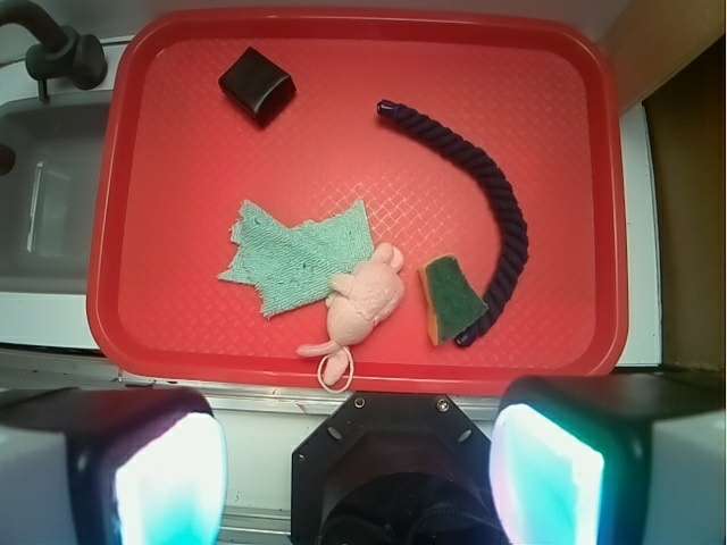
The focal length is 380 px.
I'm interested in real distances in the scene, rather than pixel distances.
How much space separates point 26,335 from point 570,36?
0.52 meters

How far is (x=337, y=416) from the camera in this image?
26.8cm

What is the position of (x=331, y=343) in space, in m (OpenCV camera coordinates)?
(-0.010, 0.046, 0.265)

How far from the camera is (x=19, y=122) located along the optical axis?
313 millimetres

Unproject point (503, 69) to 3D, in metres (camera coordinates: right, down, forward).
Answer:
(0.132, -0.174, 0.301)

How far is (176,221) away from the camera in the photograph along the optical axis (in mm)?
298

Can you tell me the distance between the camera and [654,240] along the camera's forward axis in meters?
0.29

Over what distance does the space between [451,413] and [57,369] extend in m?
0.32

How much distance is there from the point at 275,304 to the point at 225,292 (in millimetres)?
42

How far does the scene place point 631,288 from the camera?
0.948 feet

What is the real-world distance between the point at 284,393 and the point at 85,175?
24.9cm

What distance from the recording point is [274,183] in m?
0.30

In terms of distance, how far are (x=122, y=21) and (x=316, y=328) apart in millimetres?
318

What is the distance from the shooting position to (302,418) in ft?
0.92

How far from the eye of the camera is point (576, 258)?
28.9cm

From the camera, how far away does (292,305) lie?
11.16 inches

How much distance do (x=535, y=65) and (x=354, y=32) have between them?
15.4cm

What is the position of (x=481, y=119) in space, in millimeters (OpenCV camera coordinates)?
(110, -128, 298)
